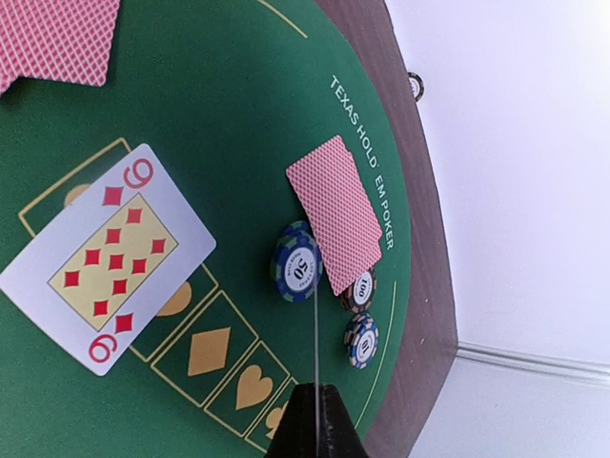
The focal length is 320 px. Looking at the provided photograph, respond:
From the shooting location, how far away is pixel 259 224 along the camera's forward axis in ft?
0.59

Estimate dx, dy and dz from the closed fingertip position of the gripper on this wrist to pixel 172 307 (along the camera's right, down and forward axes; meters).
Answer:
(-0.067, -0.016, 0.050)

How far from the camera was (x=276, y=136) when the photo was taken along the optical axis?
18.6cm

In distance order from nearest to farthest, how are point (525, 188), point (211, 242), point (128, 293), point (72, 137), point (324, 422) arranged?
point (324, 422)
point (72, 137)
point (128, 293)
point (211, 242)
point (525, 188)

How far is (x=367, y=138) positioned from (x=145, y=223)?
19.2cm

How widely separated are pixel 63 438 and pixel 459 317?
0.63 metres

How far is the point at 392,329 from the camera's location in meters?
0.32

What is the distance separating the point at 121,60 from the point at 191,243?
0.302 feet

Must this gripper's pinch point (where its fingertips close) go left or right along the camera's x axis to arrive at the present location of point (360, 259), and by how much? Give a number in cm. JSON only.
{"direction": "right", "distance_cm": 3.6}

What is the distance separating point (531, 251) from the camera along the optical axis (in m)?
0.41

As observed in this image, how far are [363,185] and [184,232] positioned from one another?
0.518 ft

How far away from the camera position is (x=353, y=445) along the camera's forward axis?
0.06 metres

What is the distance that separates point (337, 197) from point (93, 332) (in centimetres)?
17.2

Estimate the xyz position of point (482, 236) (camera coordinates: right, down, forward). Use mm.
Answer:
(263, 14, 444)

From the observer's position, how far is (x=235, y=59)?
15.9 centimetres

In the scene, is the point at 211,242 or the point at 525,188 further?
the point at 525,188

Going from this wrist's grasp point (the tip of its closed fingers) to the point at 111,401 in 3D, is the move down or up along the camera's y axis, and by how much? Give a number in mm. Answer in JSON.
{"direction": "down", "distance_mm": 27}

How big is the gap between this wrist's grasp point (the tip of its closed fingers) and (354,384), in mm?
206

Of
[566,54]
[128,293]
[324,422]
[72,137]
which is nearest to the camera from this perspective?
[324,422]

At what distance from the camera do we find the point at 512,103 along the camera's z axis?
1.007 ft

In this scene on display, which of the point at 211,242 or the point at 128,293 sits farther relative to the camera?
the point at 211,242

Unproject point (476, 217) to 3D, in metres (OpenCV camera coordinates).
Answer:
(0.244, -0.014, 0.433)

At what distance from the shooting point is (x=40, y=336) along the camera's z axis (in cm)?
9.4

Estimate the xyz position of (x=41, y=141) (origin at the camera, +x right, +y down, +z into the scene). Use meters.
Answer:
(-0.104, -0.033, 0.092)

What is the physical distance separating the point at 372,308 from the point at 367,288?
4.5 cm

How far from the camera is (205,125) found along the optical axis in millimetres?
149
